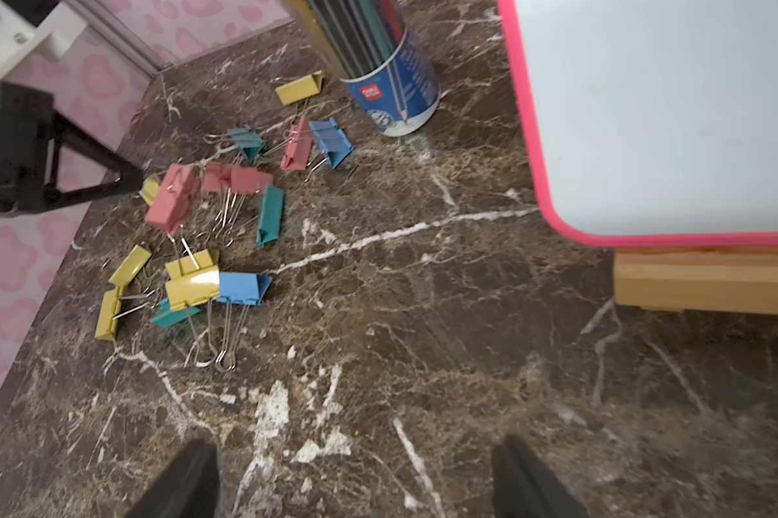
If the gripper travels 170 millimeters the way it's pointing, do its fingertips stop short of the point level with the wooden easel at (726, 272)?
No
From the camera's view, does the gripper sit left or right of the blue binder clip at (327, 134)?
Right
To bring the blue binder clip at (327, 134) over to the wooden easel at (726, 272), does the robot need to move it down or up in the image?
Down
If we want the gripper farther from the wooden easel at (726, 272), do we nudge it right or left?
Left
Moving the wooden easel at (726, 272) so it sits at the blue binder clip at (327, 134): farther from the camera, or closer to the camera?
Farther
